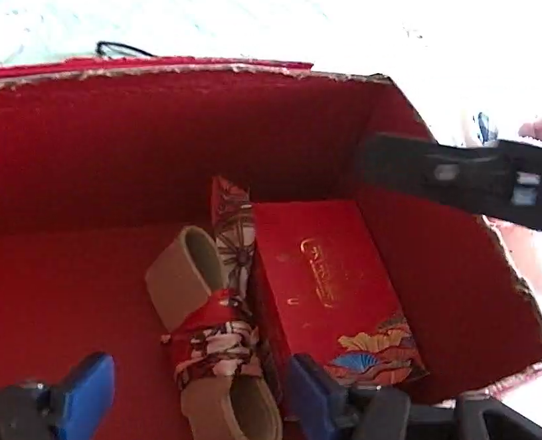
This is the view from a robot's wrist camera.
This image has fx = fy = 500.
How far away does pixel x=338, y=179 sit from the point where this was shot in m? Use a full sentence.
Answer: The distance from the camera to pixel x=338, y=179 is 0.34 meters.
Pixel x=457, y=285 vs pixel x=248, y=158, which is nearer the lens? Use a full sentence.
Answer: Between pixel x=457, y=285 and pixel x=248, y=158, the one closer to the camera is pixel x=457, y=285.
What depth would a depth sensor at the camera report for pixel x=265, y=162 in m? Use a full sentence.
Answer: Measured from the camera, pixel x=265, y=162 is 0.31 meters away.
